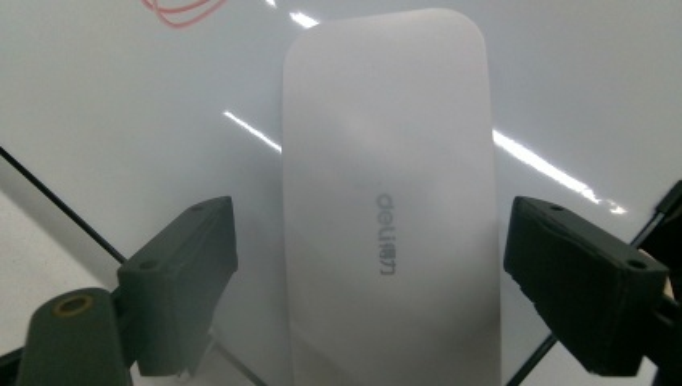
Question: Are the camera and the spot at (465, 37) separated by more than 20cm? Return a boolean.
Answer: false

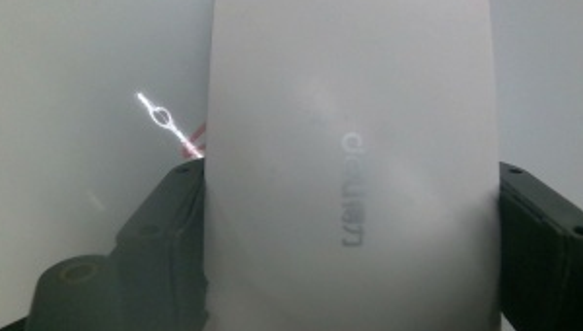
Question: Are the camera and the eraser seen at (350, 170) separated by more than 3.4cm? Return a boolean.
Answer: true

